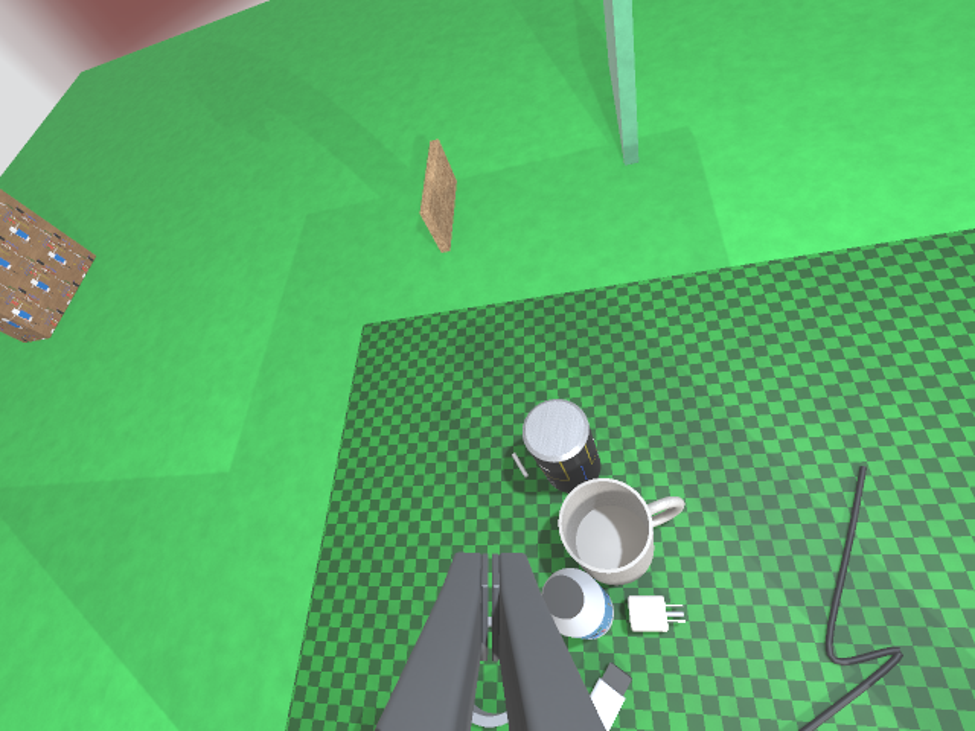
Query: Give the two-axis move, ignoring depth, that centers the gripper on the plug at (610, 693). Tell me briefly.
Result: Go 4.3 inches right and 10.3 inches down.
Query: How far apart are the fingertips and the plug at (651, 612)? Tell me briefly.
Result: 15.3 inches in a straight line.
Query: Figure out whether the bottle lies left or right of the hand. Tell me briefly.
Result: Right, as far as I can tell.
Query: Does reaching the mug mean moving the hand left or right? Tell me briefly.
Result: Confirmed: right.
